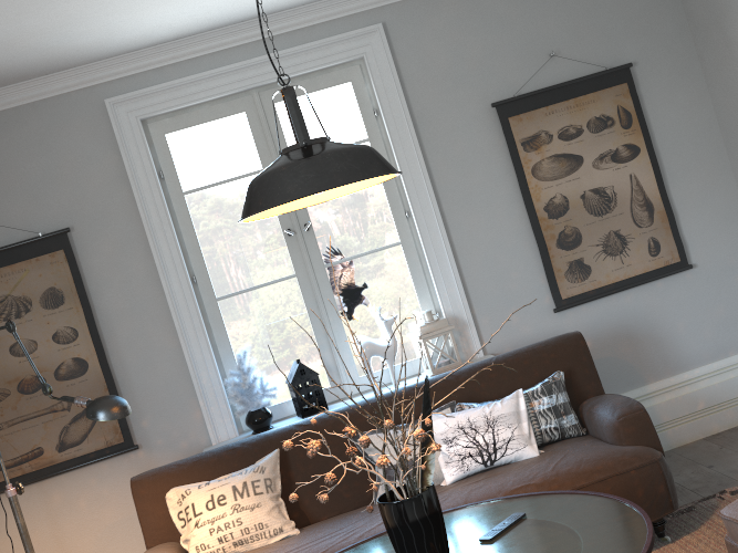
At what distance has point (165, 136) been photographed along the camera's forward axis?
496 centimetres

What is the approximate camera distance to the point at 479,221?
5.06m

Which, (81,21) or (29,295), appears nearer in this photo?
(81,21)

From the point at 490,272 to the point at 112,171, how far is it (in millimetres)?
1970

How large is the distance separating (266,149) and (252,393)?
4.03 feet

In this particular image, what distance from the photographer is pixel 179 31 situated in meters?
4.71

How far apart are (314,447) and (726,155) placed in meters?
3.34

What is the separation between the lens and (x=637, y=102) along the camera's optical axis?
5.10 m

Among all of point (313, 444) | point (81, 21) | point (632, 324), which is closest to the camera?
point (313, 444)

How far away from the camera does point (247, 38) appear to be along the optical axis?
4933 mm

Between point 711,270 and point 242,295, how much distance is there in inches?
97.7

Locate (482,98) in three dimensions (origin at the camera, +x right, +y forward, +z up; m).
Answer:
(0.59, 5.07, 0.92)

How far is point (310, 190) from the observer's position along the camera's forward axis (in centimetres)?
266

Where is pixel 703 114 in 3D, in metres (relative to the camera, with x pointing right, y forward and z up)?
(1.79, 5.18, 0.87)

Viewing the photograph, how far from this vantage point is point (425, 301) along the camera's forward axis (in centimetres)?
508

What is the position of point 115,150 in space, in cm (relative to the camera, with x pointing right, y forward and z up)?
(-125, 490, 62)

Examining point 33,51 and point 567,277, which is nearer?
point 33,51

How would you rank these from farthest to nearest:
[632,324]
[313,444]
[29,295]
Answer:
[632,324]
[29,295]
[313,444]

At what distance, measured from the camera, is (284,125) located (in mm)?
5017

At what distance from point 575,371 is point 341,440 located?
1113 mm

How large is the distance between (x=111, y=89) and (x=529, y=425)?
8.56 ft

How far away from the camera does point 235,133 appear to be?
197 inches
